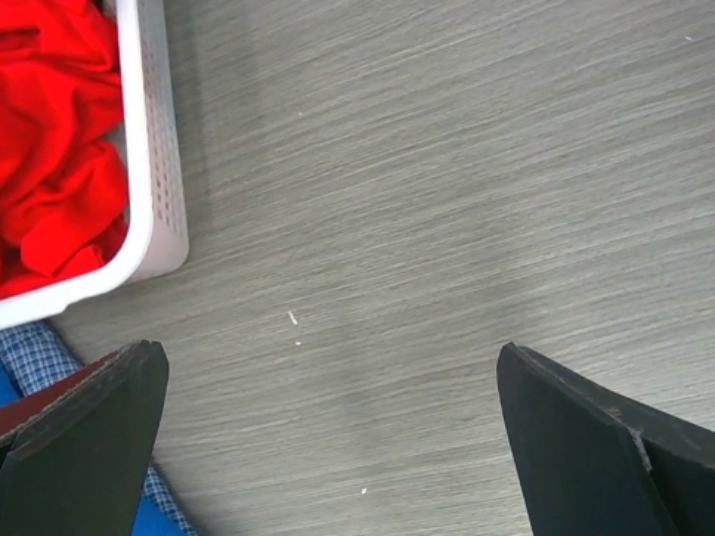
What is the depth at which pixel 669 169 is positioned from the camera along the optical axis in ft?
1.105

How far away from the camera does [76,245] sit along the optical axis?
35.3 cm

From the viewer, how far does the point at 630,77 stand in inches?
13.97

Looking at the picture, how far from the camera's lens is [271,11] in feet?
1.456

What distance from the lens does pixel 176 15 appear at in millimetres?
471

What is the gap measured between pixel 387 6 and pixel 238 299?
0.231 meters

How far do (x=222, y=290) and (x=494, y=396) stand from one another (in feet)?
0.647

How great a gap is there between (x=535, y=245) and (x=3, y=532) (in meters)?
0.318

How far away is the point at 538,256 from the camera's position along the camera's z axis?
0.348 metres

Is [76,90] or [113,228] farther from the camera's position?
[113,228]

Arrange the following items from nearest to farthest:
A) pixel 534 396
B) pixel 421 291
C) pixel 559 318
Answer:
1. pixel 534 396
2. pixel 559 318
3. pixel 421 291

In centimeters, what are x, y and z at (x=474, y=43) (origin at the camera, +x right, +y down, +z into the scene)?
(7.8, -14.8, 38.9)

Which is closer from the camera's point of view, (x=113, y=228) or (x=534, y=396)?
(x=534, y=396)

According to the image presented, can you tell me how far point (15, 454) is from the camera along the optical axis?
0.080 m

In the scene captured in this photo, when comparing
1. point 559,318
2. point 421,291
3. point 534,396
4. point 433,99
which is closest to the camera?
point 534,396

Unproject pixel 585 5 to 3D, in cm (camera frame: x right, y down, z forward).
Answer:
(14.4, -16.6, 37.2)

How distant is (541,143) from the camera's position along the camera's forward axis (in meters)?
0.362

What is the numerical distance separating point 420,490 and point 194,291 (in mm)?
206

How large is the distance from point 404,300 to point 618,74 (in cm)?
18.9

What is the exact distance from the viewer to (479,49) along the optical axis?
38.8 centimetres

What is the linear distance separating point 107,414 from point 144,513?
0.925ft

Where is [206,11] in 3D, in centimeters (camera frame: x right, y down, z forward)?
(-12.1, -20.4, 46.3)

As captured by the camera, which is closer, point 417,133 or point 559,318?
point 559,318
